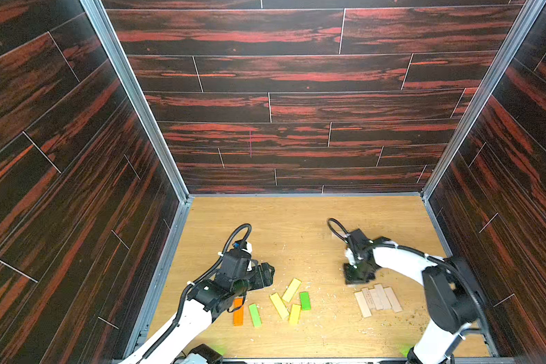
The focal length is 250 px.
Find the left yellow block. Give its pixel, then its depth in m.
(284, 313), 0.859 m
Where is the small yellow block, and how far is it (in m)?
(295, 308), 0.865 m
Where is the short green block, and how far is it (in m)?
(305, 304), 0.884 m
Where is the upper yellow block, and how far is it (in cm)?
(290, 292), 90.8 cm
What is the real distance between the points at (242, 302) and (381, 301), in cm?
49.0
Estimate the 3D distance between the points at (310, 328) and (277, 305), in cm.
13.2
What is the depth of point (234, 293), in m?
0.594
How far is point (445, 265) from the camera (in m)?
0.524
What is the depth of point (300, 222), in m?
1.116
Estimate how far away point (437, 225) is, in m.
1.157
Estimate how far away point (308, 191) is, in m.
1.240
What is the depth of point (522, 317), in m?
0.733
